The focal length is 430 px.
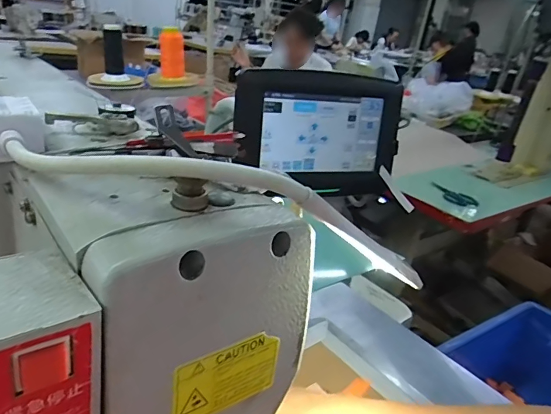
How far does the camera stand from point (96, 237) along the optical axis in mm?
172

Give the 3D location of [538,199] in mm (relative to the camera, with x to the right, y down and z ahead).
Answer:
(994, -30, 1723)

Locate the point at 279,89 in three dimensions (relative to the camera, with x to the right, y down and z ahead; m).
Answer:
(0.004, -0.123, 0.455)

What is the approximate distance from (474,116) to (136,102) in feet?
5.554

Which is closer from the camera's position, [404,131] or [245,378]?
[245,378]

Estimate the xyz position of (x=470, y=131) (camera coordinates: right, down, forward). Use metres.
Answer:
(0.949, -0.368, 2.197)

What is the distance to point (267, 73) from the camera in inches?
17.48

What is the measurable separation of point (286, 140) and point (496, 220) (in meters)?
1.044

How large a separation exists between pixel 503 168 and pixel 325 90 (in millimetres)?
1514

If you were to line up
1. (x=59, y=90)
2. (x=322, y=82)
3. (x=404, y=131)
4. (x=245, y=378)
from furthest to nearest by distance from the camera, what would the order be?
(x=404, y=131) → (x=322, y=82) → (x=59, y=90) → (x=245, y=378)

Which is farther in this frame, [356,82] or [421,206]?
[421,206]

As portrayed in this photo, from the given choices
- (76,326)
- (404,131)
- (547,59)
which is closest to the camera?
(76,326)

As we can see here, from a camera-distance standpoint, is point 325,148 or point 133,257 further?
point 325,148

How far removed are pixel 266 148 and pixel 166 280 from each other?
313 mm

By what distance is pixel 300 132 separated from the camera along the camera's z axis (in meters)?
0.479

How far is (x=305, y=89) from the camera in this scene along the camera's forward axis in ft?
1.538

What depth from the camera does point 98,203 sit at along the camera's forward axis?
191 millimetres

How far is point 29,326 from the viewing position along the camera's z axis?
13.9cm

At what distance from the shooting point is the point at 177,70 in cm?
97.4

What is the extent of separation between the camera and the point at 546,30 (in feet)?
4.977

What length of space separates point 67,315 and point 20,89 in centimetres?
34.7

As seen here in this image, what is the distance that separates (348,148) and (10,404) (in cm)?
43.0

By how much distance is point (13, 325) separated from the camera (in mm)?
138
